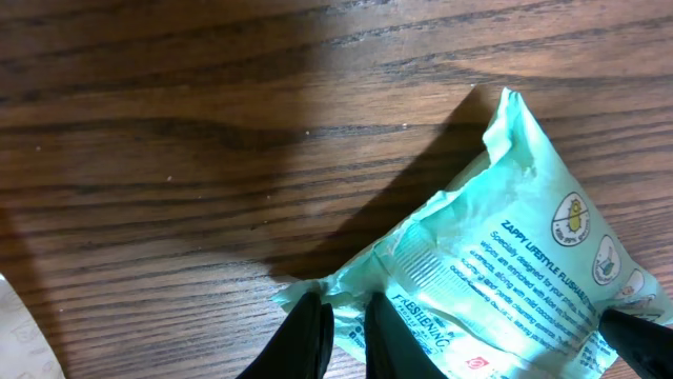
how far away is the surface at column 542, row 204 from the camera in this shot 75 mm.
Relative to the camera, is the surface at column 388, row 257 farther off than the surface at column 631, row 240? Write 1 for yes and 0 for no. 0
How far back from the lens is the surface at column 266, row 272? 98 mm.
